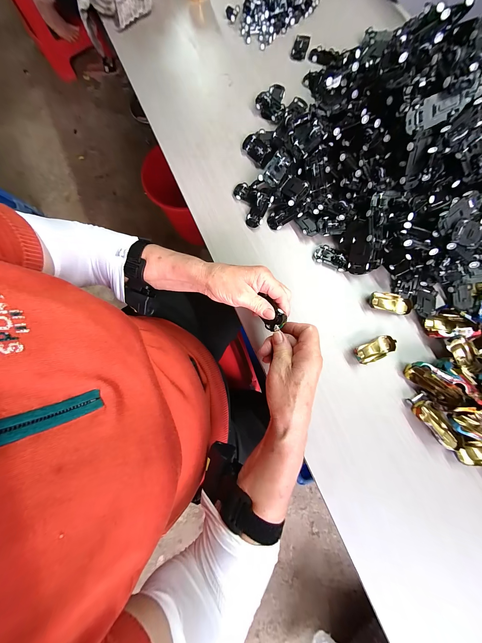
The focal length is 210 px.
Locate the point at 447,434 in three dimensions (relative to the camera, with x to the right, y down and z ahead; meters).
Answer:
(0.289, 0.159, 0.290)

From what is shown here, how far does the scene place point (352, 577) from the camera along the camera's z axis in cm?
87.5

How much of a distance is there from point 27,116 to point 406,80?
6.392ft

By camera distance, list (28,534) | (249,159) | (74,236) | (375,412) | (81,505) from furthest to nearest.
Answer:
(249,159)
(375,412)
(74,236)
(81,505)
(28,534)

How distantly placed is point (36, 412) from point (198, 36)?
0.750 m

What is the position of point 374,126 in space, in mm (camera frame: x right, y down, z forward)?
(194, -283, 301)

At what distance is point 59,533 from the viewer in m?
0.124

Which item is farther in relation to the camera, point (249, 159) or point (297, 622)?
point (297, 622)

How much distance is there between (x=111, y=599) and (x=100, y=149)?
1.711 meters

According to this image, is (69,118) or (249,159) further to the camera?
(69,118)

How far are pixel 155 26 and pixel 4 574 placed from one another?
2.765 ft

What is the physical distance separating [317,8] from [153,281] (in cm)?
71.9

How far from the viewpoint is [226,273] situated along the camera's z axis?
10.19 inches

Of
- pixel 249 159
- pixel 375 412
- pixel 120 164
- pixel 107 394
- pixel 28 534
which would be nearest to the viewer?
pixel 28 534

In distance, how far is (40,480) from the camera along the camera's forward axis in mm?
129

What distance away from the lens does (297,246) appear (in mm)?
363

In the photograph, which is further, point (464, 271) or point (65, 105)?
point (65, 105)

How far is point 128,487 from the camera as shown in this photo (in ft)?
0.519

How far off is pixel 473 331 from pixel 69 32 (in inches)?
84.36

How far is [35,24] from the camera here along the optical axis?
42.34 inches

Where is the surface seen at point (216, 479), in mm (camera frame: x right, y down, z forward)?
(-32, 199, 261)

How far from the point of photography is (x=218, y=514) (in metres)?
0.232

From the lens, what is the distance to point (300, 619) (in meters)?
0.842
